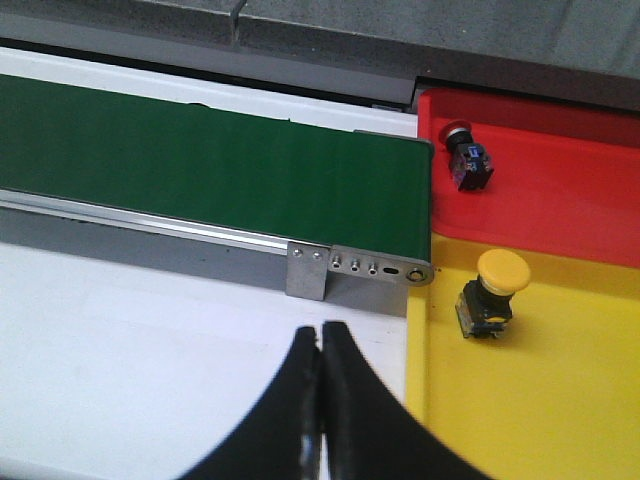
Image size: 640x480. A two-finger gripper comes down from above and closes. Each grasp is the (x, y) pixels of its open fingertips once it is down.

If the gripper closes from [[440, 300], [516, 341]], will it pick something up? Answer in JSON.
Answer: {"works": false, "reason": "slips"}

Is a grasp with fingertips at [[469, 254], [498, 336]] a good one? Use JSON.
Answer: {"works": true}

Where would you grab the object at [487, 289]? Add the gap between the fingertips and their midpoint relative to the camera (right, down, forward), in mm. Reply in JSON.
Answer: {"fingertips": [[456, 274], [529, 312]], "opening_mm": 59, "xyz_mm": [135, 49, 380]}

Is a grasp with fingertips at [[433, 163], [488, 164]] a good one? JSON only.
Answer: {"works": true}

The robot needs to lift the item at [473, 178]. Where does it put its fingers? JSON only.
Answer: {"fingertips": [[436, 160], [496, 180]]}

